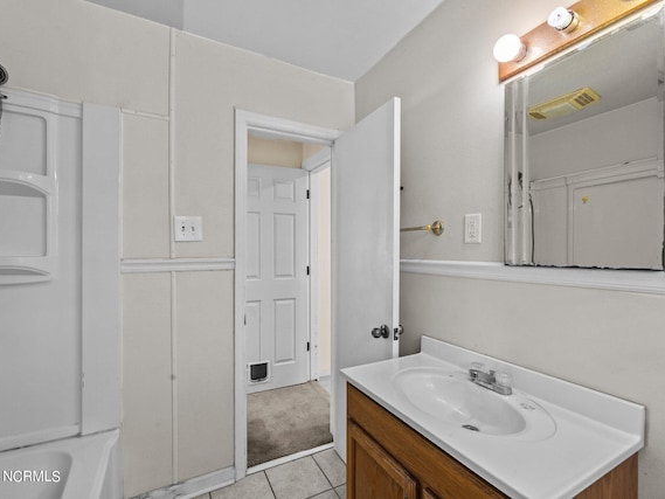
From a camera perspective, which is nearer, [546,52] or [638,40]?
[638,40]

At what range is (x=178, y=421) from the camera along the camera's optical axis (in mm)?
1564

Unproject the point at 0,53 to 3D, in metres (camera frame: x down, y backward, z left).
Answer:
(-0.81, -1.27, 1.36)

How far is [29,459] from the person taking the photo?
4.11ft

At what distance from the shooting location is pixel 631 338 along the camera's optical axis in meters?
0.86

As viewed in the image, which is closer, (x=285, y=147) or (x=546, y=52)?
(x=546, y=52)

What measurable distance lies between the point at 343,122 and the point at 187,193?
42.8 inches

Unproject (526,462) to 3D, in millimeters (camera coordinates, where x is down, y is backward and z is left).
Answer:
(481, -711, -438)

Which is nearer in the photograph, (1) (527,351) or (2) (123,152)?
(1) (527,351)

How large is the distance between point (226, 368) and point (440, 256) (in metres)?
1.25

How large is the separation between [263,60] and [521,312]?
1812 mm

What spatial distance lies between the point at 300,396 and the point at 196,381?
48.6 inches

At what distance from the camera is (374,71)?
1.89 meters

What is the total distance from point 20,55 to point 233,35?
903mm

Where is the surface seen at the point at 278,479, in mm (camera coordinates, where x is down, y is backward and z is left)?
(1251, -1695, 293)

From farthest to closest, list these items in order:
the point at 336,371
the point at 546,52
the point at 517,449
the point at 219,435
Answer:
1. the point at 336,371
2. the point at 219,435
3. the point at 546,52
4. the point at 517,449

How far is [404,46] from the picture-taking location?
1.64 metres

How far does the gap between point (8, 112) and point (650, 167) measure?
2.22m

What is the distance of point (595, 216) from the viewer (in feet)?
3.02

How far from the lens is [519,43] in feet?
3.53

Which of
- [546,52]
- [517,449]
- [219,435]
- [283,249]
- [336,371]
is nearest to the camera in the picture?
[517,449]

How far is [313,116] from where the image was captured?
194 cm

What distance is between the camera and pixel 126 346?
1463mm
